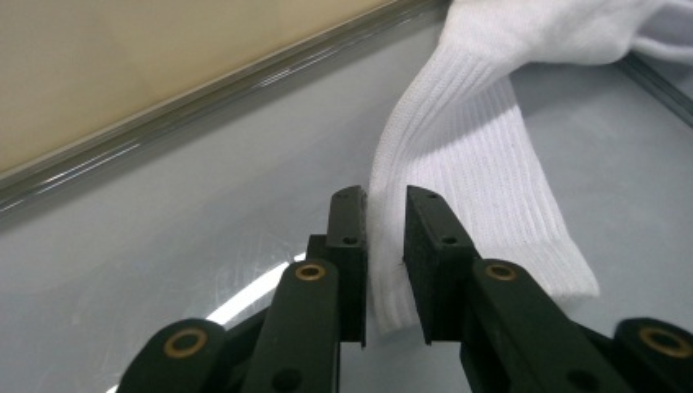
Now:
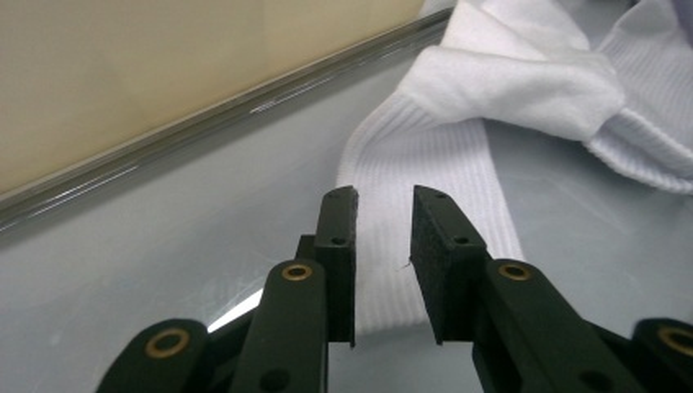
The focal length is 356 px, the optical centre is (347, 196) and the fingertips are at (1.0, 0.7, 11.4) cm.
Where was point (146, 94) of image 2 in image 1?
[148, 63]
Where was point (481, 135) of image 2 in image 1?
[511, 95]
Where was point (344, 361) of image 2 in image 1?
[355, 359]
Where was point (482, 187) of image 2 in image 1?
[519, 159]
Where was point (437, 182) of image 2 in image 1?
[469, 157]
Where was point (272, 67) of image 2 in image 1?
[284, 35]
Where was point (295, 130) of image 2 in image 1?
[311, 102]
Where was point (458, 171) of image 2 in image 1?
[493, 142]
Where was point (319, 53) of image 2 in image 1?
[335, 18]
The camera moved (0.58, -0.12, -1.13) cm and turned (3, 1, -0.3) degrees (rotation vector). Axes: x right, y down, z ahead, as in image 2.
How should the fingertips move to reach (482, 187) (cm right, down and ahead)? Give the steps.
In image 1: (519, 159)
Lens distortion: small
Corrected for the turn = (519, 159) rotated by (-3, -1, 0.3) degrees = (511, 179)
Disparity in x = 511 - 482 = 29 px
Pixels from centre = 511 - 347 = 164 px
Depth = (focal length × move right - pixels from centre × move ahead) / disparity = (356 × 0.58 - 164 × (-1.13)) / 29 = (206.48 - (-185.32)) / 29 = 391.8 / 29 = 13.5 cm
Right of the camera = (x - centre x) × depth / focal length = (482 - 347) × 13.5 / 356 = 5.1 cm
Down from the camera = (y - centre y) × depth / focal length = (187 - 196) × 13.5 / 356 = -0.3 cm
From the fingertips = (right, down, depth) - fingertips = (5.1, -0.3, 13.5) - (1.0, 0.7, 11.4) = (4.1, -1.0, 2.1) cm
Between the fingers? no
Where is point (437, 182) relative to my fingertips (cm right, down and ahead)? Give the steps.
In image 1: (469, 157)
Lens distortion: small
Corrected for the turn = (469, 157) rotated by (-3, -1, 0.3) degrees = (462, 177)
Disparity in x = 462 - 437 = 25 px
Pixels from centre = 462 - 347 = 115 px
Depth = (focal length × move right - pixels from centre × move ahead) / disparity = (356 × 0.58 - 115 × (-1.13)) / 25 = (206.48 - (-129.95)) / 25 = 336.43 / 25 = 13.5 cm
Right of the camera = (x - centre x) × depth / focal length = (437 - 347) × 13.5 / 356 = 3.4 cm
Down from the camera = (y - centre y) × depth / focal length = (182 - 196) × 13.5 / 356 = -0.5 cm
From the fingertips = (right, down, depth) - fingertips = (3.4, -0.5, 13.5) - (1.0, 0.7, 11.4) = (2.4, -1.2, 2.1) cm
Between the fingers? no
